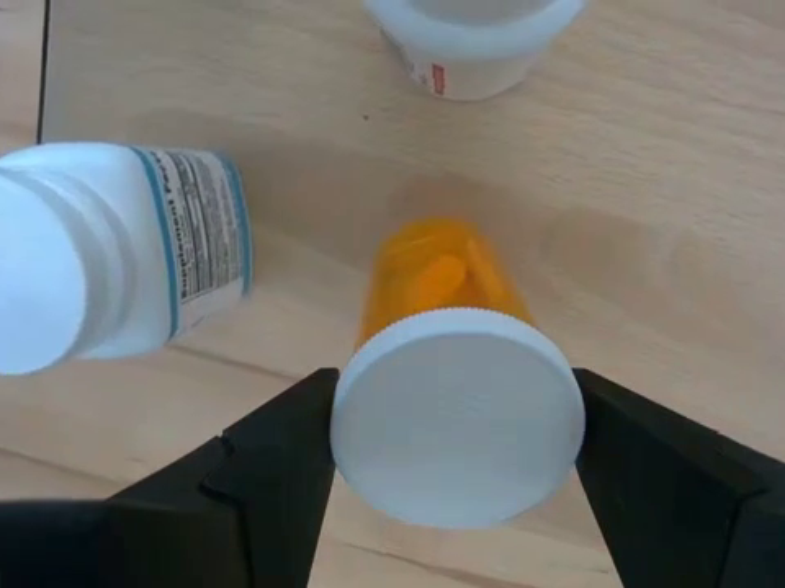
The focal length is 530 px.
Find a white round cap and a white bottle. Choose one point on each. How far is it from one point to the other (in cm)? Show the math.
White round cap: at (462, 418), depth ≈ 9.0 cm
White bottle: at (72, 245), depth ≈ 9.5 cm
Gap across the image ≈ 7.6 cm
Depth gap = 9.5 − 9.0 = 0.5 cm
Total distance = √(gap across the image² + depth gap²) = √(7.6² + 0.5²) = 7.6 cm
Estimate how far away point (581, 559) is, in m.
0.365
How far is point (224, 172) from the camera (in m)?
0.159
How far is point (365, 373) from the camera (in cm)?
8.8
